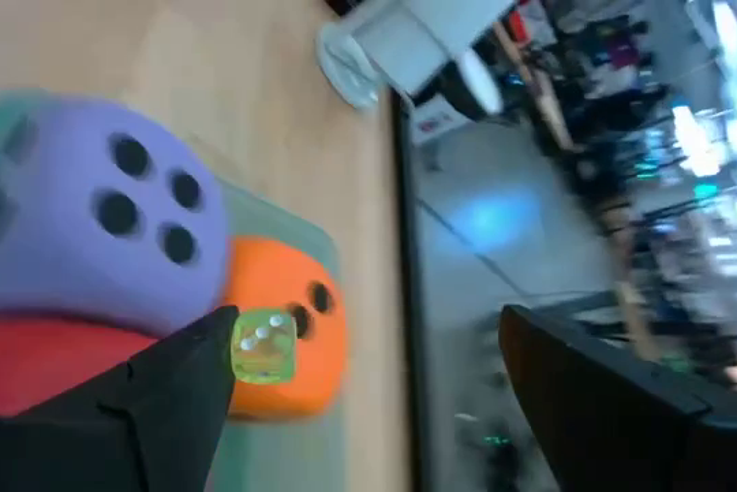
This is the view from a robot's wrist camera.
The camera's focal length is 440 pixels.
(1) Can you tell me the distance from the gripper's fingers to the tiny yellow-green die, in millimetres?
Solution: About 27 millimeters from the tiny yellow-green die.
